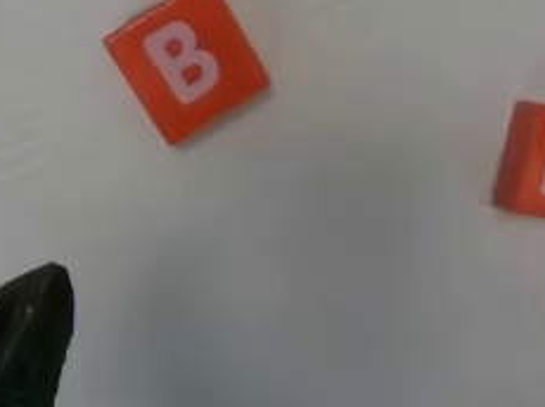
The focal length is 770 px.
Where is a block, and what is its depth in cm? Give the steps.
Location: (183, 53)
Edges: (156, 7), (222, 114)
Apparent span = √((222 - 156)² + (114 - 7)²) = 126 px
True span ≈ 2.8 cm
Depth = focal length × true span / apparent span = 770 × 2.8 / 126 = 17.1 cm
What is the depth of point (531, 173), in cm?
20.4
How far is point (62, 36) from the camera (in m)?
0.190
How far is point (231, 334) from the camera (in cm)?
22.3
